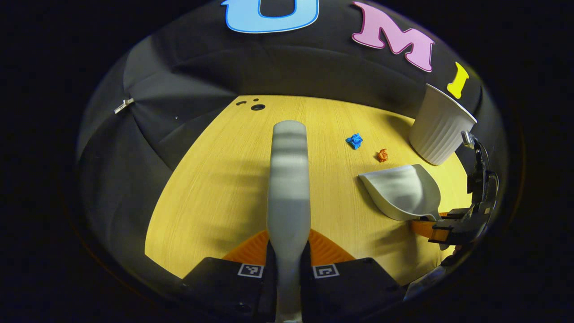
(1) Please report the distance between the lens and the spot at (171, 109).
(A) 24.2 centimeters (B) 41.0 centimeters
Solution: B
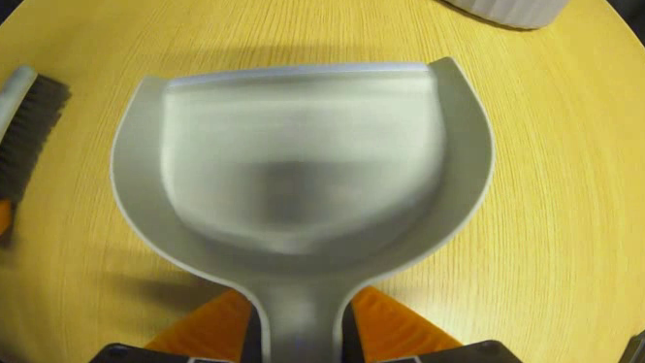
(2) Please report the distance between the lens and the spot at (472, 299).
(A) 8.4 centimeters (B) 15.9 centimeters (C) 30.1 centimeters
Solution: B
